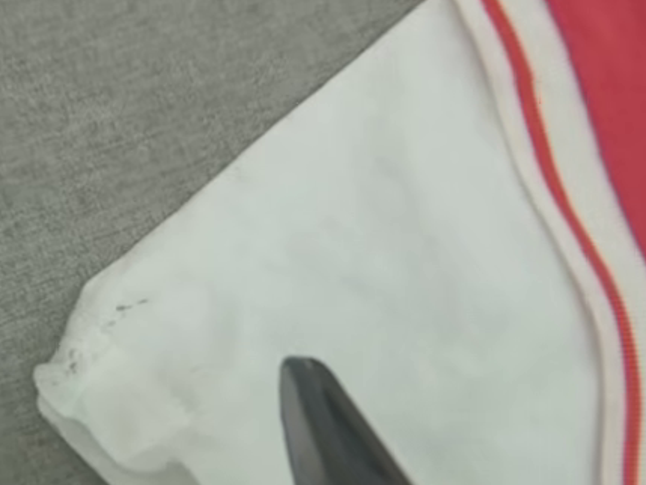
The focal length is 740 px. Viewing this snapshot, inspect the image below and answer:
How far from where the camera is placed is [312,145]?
16.1 cm

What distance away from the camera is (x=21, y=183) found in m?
0.141

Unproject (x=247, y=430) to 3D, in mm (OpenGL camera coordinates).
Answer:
(-14, -37, -145)

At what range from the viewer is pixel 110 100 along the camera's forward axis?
15.0 cm

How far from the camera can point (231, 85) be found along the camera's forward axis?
0.518 feet

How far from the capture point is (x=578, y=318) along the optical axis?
0.569 feet

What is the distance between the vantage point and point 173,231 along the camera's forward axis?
5.82 inches

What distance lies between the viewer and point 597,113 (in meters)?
0.177

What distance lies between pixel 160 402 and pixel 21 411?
2.8 centimetres

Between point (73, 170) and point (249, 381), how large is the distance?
2.19 inches

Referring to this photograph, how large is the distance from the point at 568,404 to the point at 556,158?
51mm

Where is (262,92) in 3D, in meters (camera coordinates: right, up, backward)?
(-0.013, 0.031, -0.160)

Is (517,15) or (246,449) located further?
(517,15)

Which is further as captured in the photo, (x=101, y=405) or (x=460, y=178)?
(x=460, y=178)

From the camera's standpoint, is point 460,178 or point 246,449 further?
point 460,178

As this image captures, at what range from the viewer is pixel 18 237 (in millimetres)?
139

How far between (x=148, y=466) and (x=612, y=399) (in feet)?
0.314

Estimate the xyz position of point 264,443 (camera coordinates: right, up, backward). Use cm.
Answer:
(-1.1, -4.0, -14.6)

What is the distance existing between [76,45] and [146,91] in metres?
0.017

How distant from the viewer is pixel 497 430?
0.165m

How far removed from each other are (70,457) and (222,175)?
0.065 metres
